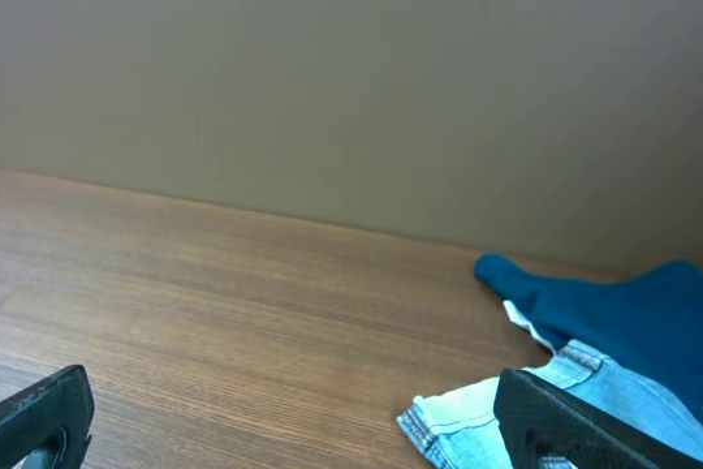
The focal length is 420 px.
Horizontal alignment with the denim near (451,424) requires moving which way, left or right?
right
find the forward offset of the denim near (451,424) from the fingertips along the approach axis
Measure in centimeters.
14.8
